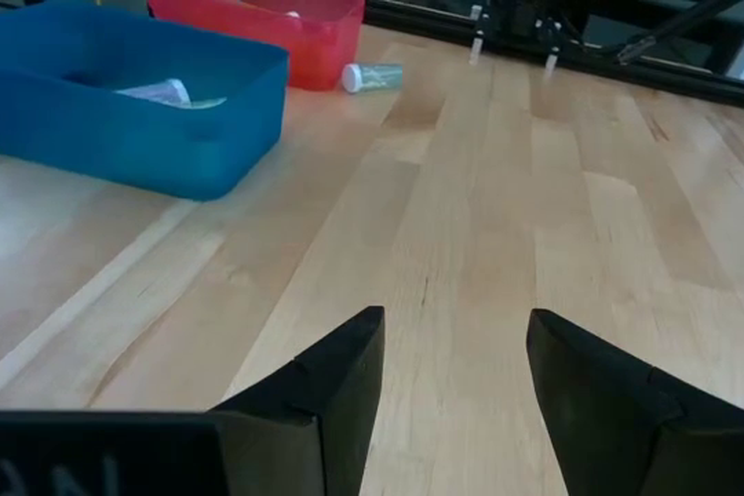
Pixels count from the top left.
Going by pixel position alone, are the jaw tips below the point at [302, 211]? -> yes
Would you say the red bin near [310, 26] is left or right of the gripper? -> left
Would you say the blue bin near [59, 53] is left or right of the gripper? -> left
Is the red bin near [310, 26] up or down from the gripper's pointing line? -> up
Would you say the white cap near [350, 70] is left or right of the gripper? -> left
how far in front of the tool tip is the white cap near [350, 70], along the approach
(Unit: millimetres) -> 383 millimetres
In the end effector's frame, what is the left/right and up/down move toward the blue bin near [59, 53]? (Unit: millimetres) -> 283 millimetres left and 84 millimetres up
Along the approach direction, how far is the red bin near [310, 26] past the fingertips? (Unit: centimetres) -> 35.7 centimetres
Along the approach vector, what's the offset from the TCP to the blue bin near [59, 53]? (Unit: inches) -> 10.6 inches
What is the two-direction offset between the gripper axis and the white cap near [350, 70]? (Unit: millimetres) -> 78 millimetres left and 75 millimetres up
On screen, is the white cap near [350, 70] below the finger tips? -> no
